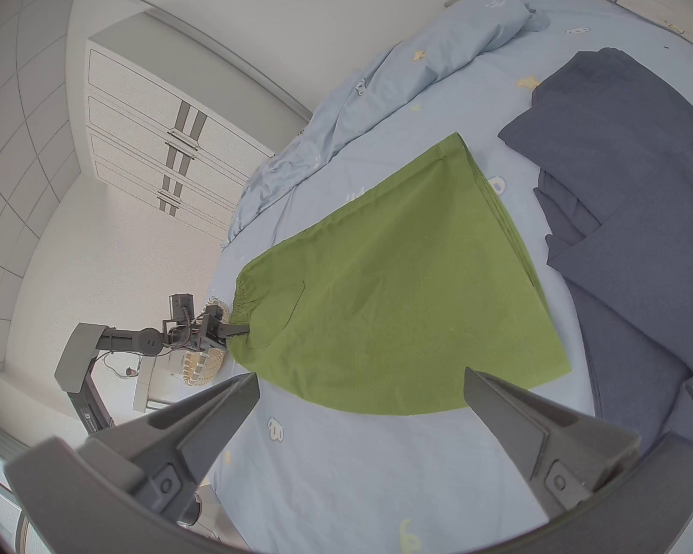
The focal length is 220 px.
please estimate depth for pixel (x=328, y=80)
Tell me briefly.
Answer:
Estimated at 45.3 inches.
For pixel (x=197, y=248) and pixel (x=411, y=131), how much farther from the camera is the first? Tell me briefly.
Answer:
82.0 inches more distance.
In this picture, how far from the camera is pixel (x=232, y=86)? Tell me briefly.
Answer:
40.3 inches from the camera.
